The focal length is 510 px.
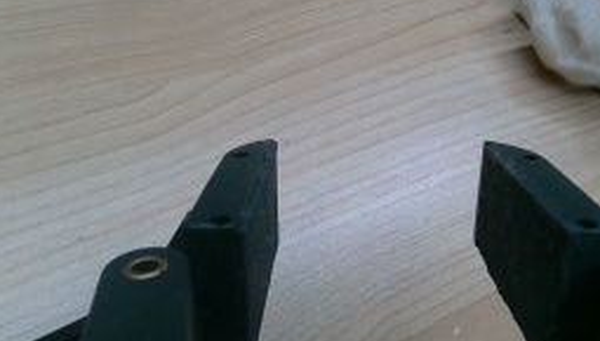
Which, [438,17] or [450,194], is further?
[438,17]

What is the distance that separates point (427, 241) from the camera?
0.17 meters

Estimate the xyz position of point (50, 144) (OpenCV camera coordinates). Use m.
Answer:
(-0.084, -0.009, 0.177)

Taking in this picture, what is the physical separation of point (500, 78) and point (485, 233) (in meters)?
0.13

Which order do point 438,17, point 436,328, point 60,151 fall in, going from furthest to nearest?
point 438,17, point 60,151, point 436,328

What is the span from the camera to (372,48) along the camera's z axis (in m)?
0.22

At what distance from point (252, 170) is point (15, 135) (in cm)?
12.4

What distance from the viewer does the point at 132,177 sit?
0.17m

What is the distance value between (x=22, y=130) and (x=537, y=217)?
16.8 cm

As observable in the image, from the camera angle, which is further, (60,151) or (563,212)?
(60,151)

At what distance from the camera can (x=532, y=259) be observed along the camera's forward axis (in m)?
0.08

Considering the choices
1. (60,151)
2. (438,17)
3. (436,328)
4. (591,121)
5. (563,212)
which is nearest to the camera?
(563,212)

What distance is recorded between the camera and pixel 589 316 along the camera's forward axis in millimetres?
73

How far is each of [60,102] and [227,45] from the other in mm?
66

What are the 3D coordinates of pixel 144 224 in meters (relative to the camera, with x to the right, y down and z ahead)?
(-0.048, 0.017, 0.164)

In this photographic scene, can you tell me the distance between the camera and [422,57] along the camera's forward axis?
21.6 centimetres

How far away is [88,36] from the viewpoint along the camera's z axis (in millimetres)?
206

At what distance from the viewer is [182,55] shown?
0.20m

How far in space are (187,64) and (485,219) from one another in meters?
0.14

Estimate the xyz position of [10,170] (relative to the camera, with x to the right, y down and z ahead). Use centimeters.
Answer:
(-9.4, 0.0, 17.1)

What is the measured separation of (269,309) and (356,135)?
0.238 feet

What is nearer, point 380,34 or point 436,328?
point 436,328

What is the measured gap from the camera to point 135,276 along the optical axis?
0.07 metres
